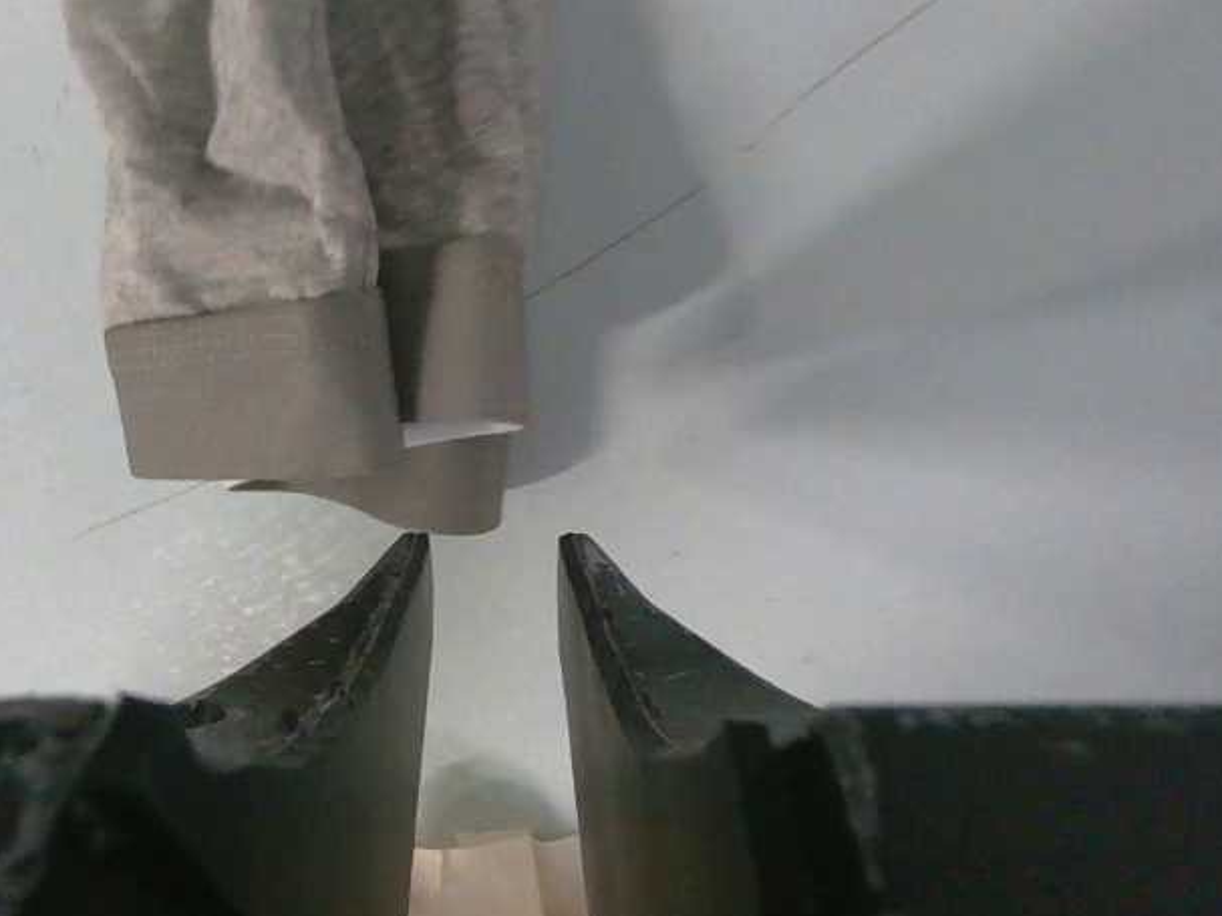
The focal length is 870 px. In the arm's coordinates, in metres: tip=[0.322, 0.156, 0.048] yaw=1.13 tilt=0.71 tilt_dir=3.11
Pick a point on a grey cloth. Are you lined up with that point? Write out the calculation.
Grey cloth: at (317, 93)
Spot straight below the gripper: (552, 492)
Gap right in the image ~ -0.026 m
Gap up in the image ~ 0.074 m
Image right, in the arm's axes = (cos(yaw), sin(yaw)) = (cos(1.13), sin(1.13)) = (0.427, 0.904)
Image up, in the arm's axes = (-sin(yaw), cos(yaw)) = (-0.904, 0.427)
Move = gap right * image right + gap up * image up = -0.026 * (0.427, 0.904) + 0.074 * (-0.904, 0.427) = (-0.078, 0.008) m
Goal = tip + move = (0.322, 0.156) + (-0.078, 0.008) = (0.244, 0.164) m
Length of the move = sqrt((-0.078)**2 + 0.008**2) = 0.078 m
Lined up (within 0.02 m)? 0.078 >= 0.02, so no
